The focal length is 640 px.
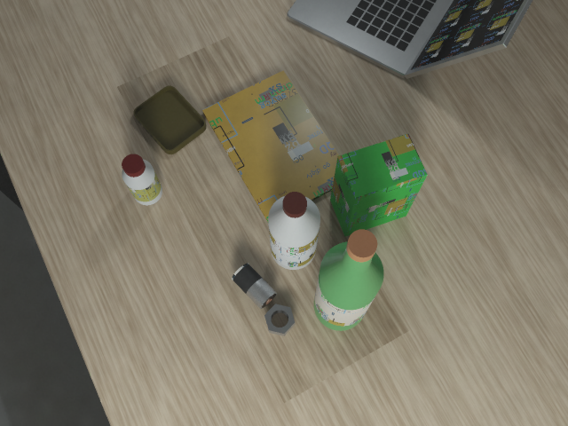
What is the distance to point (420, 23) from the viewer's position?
1.08m

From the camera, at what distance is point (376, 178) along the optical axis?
2.700 feet

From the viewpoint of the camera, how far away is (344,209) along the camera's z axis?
0.90 metres

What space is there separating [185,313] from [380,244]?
305 millimetres

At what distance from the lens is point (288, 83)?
104.5 centimetres

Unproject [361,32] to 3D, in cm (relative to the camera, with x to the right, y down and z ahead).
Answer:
(13.1, -30.4, 107.6)

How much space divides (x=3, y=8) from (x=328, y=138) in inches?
23.69

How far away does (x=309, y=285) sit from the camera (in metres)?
0.94

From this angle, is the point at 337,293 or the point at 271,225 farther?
the point at 271,225

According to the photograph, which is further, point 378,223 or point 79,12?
point 79,12

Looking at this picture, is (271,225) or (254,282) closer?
(271,225)

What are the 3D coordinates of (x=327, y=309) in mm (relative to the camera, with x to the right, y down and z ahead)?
(56, 123, 816)

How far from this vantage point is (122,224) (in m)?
0.97

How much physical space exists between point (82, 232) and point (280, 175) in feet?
1.02

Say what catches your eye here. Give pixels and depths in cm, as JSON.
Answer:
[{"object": "box", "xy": [376, 184], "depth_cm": 82.1}, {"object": "bottle", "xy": [348, 281], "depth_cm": 71.4}, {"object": "tray", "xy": [169, 120], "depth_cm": 103.0}, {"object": "nut", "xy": [275, 311], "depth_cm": 90.7}]

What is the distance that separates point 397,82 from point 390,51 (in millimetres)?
56

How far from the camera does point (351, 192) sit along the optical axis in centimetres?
82.3

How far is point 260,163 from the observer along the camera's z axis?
3.271 feet
